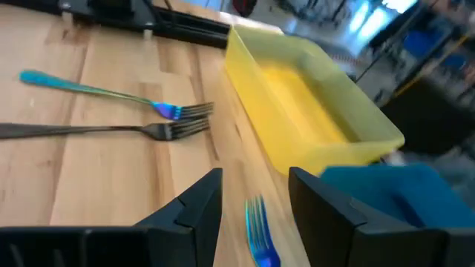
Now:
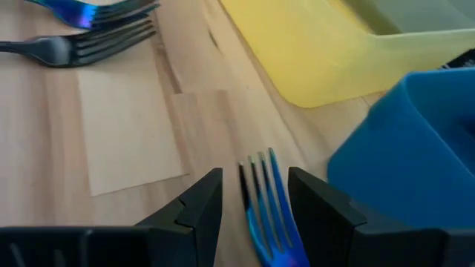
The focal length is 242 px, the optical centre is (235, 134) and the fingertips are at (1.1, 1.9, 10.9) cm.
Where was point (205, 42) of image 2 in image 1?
[233, 132]
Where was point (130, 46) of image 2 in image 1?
[195, 132]
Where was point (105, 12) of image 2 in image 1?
[185, 111]
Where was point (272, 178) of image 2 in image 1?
[261, 212]
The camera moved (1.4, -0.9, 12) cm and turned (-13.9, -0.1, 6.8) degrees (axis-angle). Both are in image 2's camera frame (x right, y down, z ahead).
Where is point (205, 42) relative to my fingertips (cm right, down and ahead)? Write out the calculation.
Match in image 1: (233, 132)
Lens distortion: small
With the camera's turn undone = (233, 132) rotated by (13.9, 0.1, -6.8) degrees = (230, 72)
Shift in y = 72 − 42 = 30 px
Pixels from centre = 72 − 134 = -62 px
Depth = (focal length × move down − pixels from centre × move ahead) ÷ shift = (242 × (-0.9) − (-62) × 12) ÷ 30 = (-217.8 − (-744)) ÷ 30 = 526.2 ÷ 30 = 17.5 cm
Right of the camera = (x − centre x) × depth ÷ focal length = (205 − 235) × 17.5 ÷ 242 = -2.2 cm
Down from the camera = (y − centre y) × depth ÷ focal length = (42 − 134) × 17.5 ÷ 242 = -6.7 cm
From the fingertips = (right, down, depth) − fingertips = (-2.2, -6.7, 17.5) − (1.1, 1.9, 10.9) = (-3.3, -8.6, 6.6) cm
Is that point where the fingertips would close? no
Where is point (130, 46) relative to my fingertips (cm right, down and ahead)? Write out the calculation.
Match in image 1: (195, 132)
Lens distortion: small
With the camera's turn undone = (195, 132) rotated by (13.9, 0.1, -6.8) degrees = (191, 77)
Shift in x = 191 − 130 = 61 px
Pixels from centre = 191 − 235 = -44 px
Depth = (focal length × move right − pixels from centre × move ahead) ÷ shift = (242 × 1.4 − (-44) × 12) ÷ 61 = (338.8 − (-528)) ÷ 61 = 866.8 ÷ 61 = 14.2 cm
Right of the camera = (x − centre x) × depth ÷ focal length = (130 − 235) × 14.2 ÷ 242 = -6.2 cm
Down from the camera = (y − centre y) × depth ÷ focal length = (46 − 134) × 14.2 ÷ 242 = -5.2 cm
From the fingertips = (right, down, depth) − fingertips = (-6.2, -5.2, 14.2) − (1.1, 1.9, 10.9) = (-7.3, -7.1, 3.3) cm
Is that point where the fingertips would close? no
